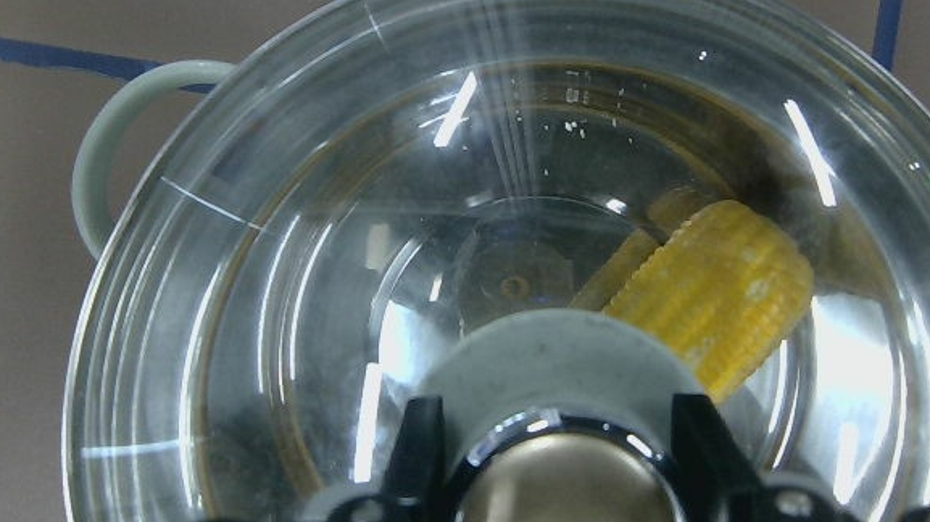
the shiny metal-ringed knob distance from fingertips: 30 millimetres
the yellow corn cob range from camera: 240 millimetres
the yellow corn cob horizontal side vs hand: right
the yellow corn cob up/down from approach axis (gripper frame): up by 10 millimetres
